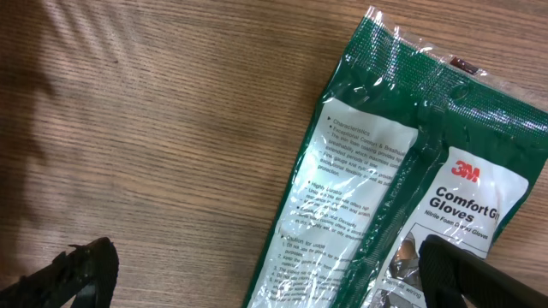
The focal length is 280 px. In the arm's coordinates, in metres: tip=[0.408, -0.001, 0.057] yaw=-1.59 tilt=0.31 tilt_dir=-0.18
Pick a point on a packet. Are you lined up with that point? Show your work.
Packet: pixel (459, 191)
Spot straight below the gripper: (267, 194)
Error right in the picture ≈ 0.106 m
Error up in the picture ≈ 0.005 m
Picture right, in the arm's axes = (cos(yaw), sin(yaw)) = (cos(-1.59), sin(-1.59)) = (-0.019, -1.000)
Picture up, in the arm's axes = (-sin(yaw), cos(yaw)) = (1.000, -0.019)
Move = error right × picture right + error up × picture up = 0.106 × (-0.019, -1.000) + 0.005 × (1.000, -0.019) = (0.003, -0.106) m
Goal = tip + move = (0.408, -0.001) + (0.003, -0.106) = (0.411, -0.107) m
Distance to move = √(0.003² + (-0.106)²) = 0.106 m
Lined up (within 0.02 m)? 0.106 ≥ 0.02, so no
